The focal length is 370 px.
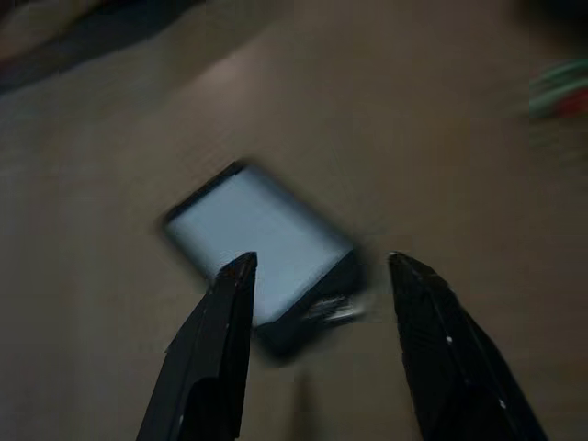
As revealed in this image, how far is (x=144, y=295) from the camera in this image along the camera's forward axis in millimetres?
174

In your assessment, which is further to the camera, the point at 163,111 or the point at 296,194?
the point at 163,111

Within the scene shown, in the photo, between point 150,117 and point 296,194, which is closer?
point 296,194

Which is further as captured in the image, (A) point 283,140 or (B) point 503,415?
(A) point 283,140

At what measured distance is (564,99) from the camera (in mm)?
182

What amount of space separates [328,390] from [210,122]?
0.160 metres

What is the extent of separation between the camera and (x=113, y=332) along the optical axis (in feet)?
0.552

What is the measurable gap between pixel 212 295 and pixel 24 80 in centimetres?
29.9

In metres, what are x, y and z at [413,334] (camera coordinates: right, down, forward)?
(0.029, 0.027, 0.089)

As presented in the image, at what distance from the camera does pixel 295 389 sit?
143 millimetres

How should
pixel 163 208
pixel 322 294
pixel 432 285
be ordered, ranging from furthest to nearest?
1. pixel 163 208
2. pixel 322 294
3. pixel 432 285

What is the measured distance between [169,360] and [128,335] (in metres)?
0.113

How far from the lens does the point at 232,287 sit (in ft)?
0.278

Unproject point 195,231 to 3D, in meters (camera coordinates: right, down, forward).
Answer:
(-0.050, 0.005, 0.188)

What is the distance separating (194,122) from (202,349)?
0.595 feet

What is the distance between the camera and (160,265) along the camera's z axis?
18.1cm

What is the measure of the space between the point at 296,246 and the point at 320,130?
0.069 metres

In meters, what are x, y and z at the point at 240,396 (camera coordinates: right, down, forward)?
(-0.012, 0.038, 0.080)

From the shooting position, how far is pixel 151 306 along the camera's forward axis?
171 millimetres

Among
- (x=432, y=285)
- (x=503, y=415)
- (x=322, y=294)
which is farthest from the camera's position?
(x=322, y=294)

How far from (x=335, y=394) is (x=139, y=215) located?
0.438ft

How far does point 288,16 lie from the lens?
0.254 meters

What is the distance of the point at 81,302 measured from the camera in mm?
179
